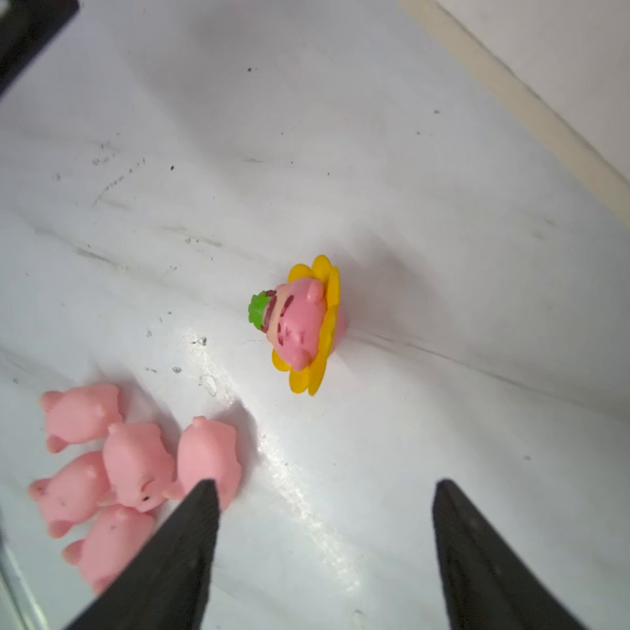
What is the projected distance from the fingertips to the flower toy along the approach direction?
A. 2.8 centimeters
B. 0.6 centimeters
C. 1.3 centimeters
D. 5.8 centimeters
D. 5.8 centimeters
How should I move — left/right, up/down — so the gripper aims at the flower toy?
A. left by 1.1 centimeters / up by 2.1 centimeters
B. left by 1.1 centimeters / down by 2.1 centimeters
A. left by 1.1 centimeters / up by 2.1 centimeters
